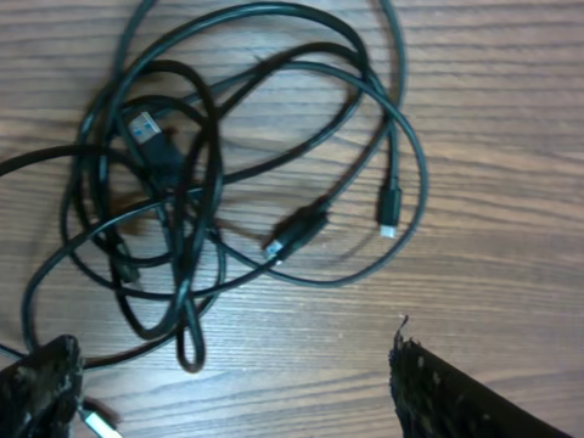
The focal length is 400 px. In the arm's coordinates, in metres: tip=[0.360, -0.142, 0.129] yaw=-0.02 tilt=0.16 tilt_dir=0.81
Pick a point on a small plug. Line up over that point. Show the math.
Small plug: pixel (388, 212)
Where the gripper would land: (213, 201)
Error right in the picture ≈ 0.101 m
Error up in the picture ≈ -0.007 m
Picture right, in the arm's axes = (cos(yaw), sin(yaw)) = (cos(-0.02), sin(-0.02)) = (1.000, -0.020)
Picture up, in the arm's axes = (-sin(yaw), cos(yaw)) = (0.020, 1.000)
Move = error right × picture right + error up × picture up = 0.101 × (1.000, -0.020) + (-0.007) × (0.020, 1.000) = (0.101, -0.009) m
New position = tip + move = (0.360, -0.142) + (0.101, -0.009) = (0.461, -0.151) m
Length of the move = √(0.101² + (-0.009)²) = 0.101 m
Lined up already (within 0.02 m)? 0.101 ≥ 0.02, so no
